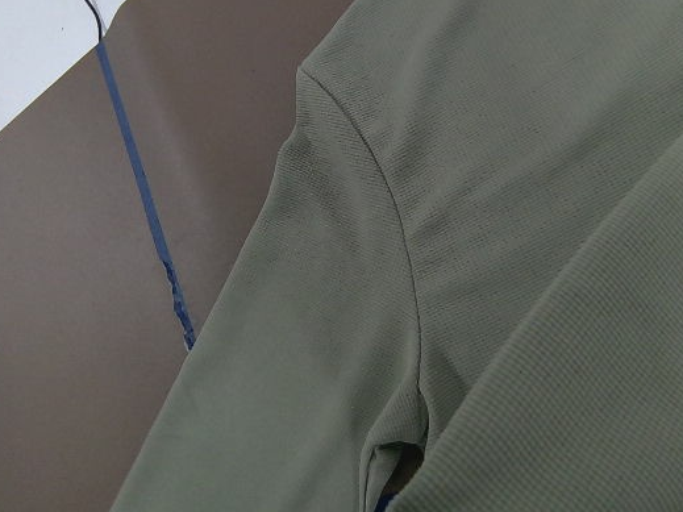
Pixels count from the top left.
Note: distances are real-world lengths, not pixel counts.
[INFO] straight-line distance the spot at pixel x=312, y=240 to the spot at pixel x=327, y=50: 5 inches.
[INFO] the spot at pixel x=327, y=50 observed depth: 15 inches.
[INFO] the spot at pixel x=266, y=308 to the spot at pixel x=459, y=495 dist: 9 inches.
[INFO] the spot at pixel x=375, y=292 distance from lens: 14 inches.
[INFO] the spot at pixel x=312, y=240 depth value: 15 inches.
